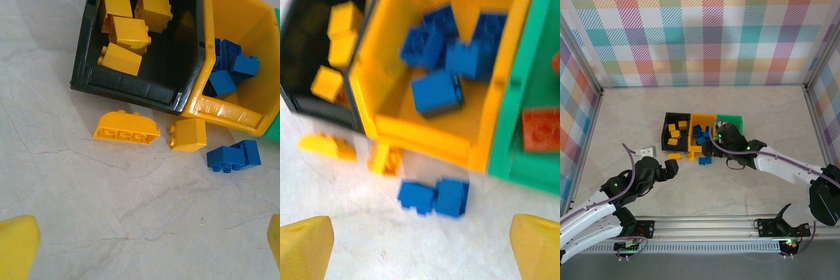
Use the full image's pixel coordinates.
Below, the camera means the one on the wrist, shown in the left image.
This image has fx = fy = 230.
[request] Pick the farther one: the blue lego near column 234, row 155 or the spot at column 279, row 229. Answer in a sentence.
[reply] Of the blue lego near column 234, row 155 and the spot at column 279, row 229, the camera is farther from the blue lego near column 234, row 155.
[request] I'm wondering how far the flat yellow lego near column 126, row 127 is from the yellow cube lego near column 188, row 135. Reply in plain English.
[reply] Straight-line distance, the yellow cube lego near column 188, row 135 to the flat yellow lego near column 126, row 127: 0.074 metres.
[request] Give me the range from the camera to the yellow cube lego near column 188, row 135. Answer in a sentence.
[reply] The camera sees the yellow cube lego near column 188, row 135 at a depth of 0.254 metres.
